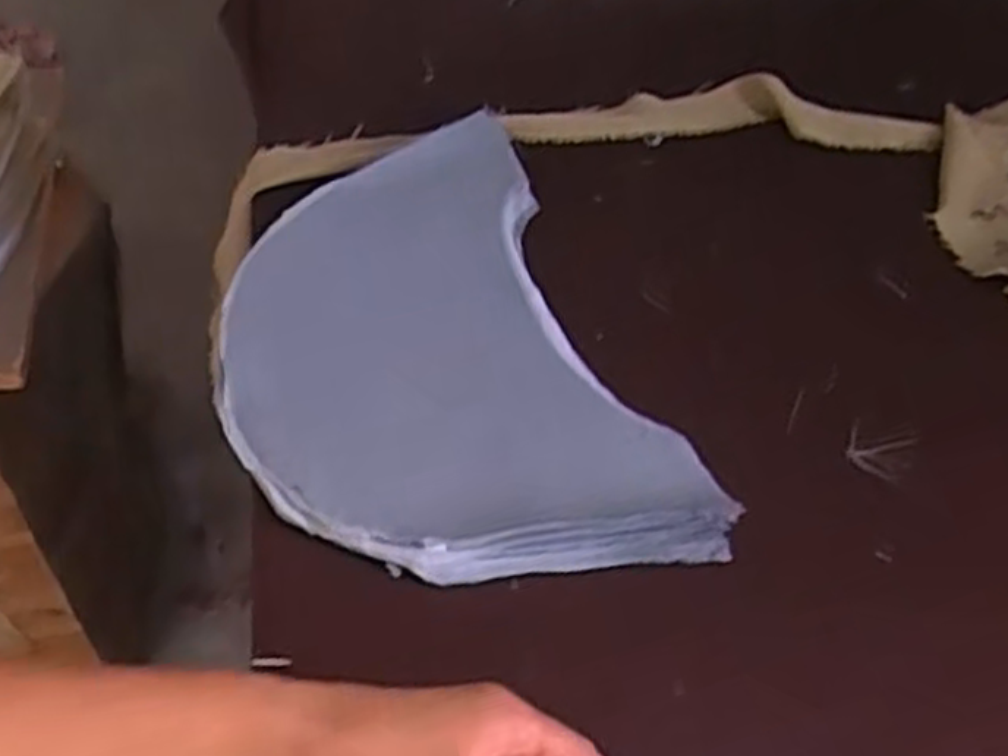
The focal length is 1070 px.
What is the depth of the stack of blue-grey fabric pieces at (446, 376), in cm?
56.4
